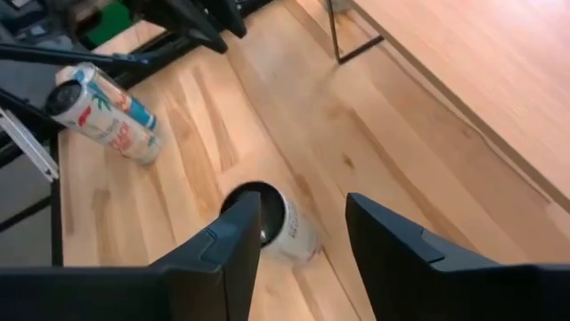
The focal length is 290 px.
If a crop mistakenly cut the dark lid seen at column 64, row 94 out of the photo, which half was removed, right or left?
A. right B. left

B

If the dark lid were knocked straight sideways toward the farther of the photo's left and right edges, which edge would it head for, right or left?
A. left B. right

B

